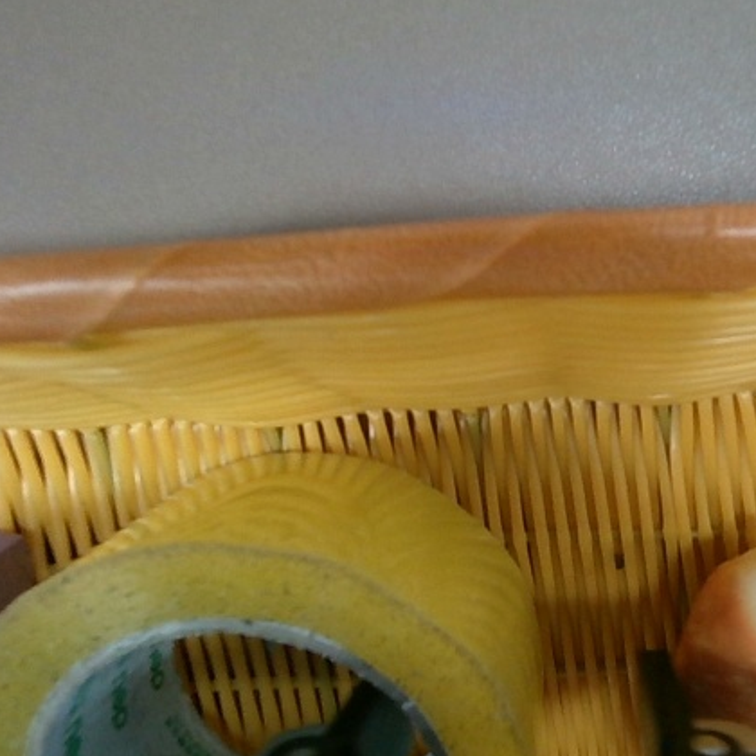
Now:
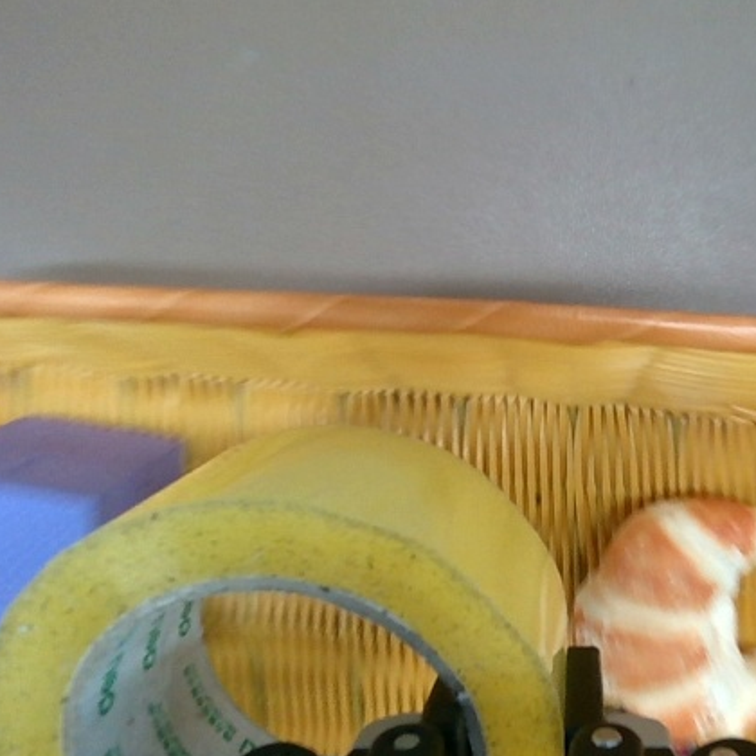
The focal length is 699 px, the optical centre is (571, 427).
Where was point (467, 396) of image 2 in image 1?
[481, 410]
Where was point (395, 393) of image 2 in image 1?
[359, 420]
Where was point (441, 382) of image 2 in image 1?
[432, 392]
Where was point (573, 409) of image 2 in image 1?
[664, 410]
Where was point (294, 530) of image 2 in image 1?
moved
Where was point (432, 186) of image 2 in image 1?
[373, 44]
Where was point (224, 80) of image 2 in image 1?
out of view
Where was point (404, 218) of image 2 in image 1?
[332, 110]
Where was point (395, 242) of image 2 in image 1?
[322, 155]
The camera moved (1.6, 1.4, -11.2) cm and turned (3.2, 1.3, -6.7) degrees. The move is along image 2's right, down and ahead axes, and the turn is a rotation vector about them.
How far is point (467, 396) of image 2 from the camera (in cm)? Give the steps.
In image 1: (481, 410)
Lens distortion: small
Corrected for the turn = (481, 410) rotated by (-3.2, -1.3, 6.7) degrees = (465, 438)
Disparity in y = 438 - 396 = 42 px
Pixels from centre = 438 - 427 = 11 px
Depth = (focal length · move down - pixels from centre · move ahead) / disparity = (699 · 1.4 - 11 · (-11.2)) / 42 = (978.6 - (-123.2)) / 42 = 1101.8 / 42 = 26.2 cm
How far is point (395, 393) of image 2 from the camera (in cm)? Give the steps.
In image 1: (359, 420)
Lens distortion: small
Corrected for the turn = (359, 420) rotated by (-3.2, -1.3, 6.7) degrees = (342, 433)
Disparity in x = 342 - 395 = -53 px
Pixels from centre = 342 - 571 = -229 px
Depth = (focal length · move right - pixels from centre · move ahead) / disparity = (699 · 1.6 - (-229) · (-11.2)) / (-53) = (1118.4 - 2564.8) / (-53) = -1446.4 / (-53) = 27.3 cm
